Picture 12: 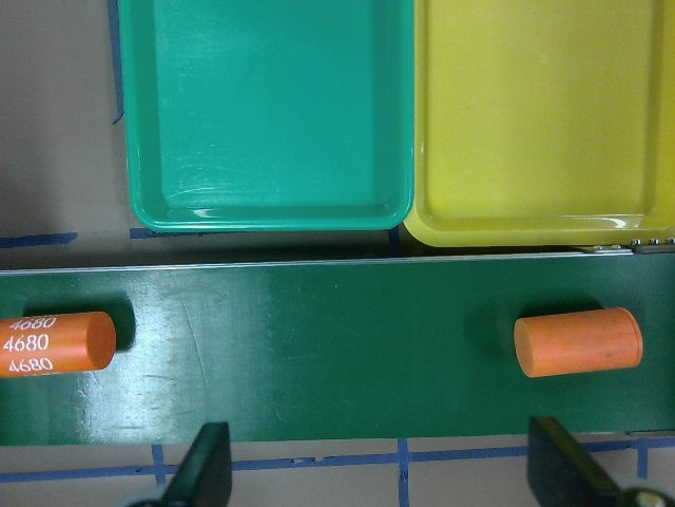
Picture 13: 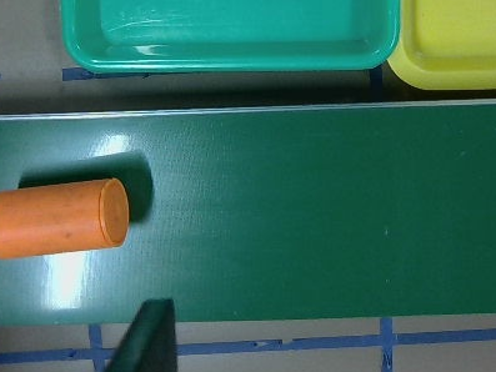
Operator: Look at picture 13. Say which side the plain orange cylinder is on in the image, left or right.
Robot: left
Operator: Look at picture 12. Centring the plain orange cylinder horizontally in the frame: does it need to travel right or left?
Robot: left
